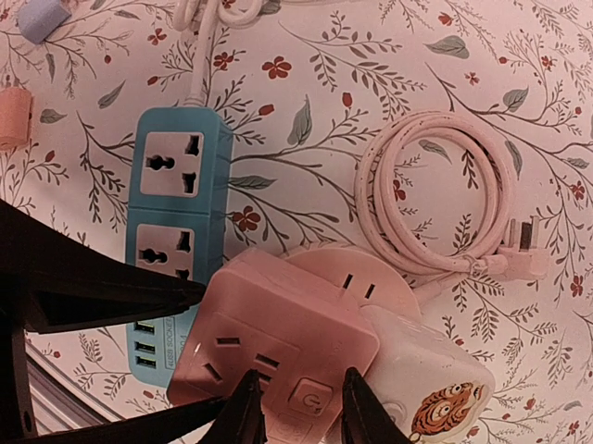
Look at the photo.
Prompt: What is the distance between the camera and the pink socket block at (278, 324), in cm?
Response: 9.4 cm

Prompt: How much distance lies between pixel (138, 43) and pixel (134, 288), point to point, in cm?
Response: 18.9 cm

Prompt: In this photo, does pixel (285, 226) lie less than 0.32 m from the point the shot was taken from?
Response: yes

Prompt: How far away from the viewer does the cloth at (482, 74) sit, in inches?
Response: 7.1 in

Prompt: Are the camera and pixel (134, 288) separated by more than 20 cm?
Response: no

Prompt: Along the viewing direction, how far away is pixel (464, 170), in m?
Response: 0.180 m

